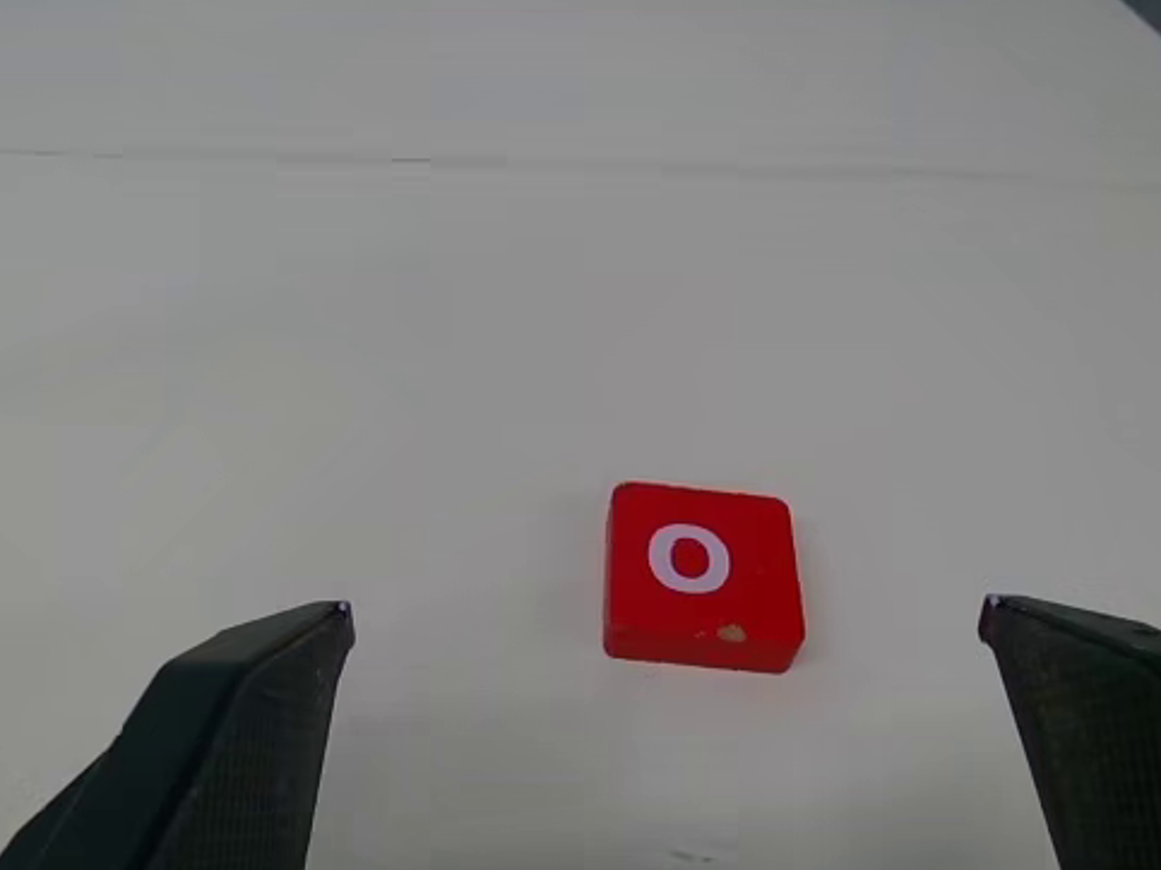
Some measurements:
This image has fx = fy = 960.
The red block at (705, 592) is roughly 3.4 centimetres across.
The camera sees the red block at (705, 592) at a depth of 16.7 centimetres.
